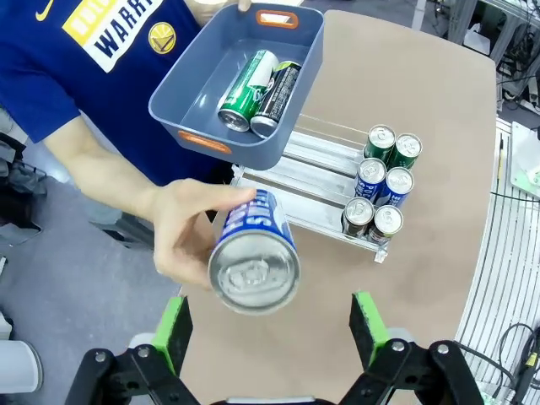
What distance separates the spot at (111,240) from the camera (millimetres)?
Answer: 1713 millimetres.
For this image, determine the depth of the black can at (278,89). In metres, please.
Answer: 0.406 metres.
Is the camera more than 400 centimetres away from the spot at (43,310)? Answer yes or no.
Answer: No.
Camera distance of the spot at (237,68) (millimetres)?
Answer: 494 millimetres.
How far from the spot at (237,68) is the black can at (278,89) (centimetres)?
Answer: 13.5 centimetres.
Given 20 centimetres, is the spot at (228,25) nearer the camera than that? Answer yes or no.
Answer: No.
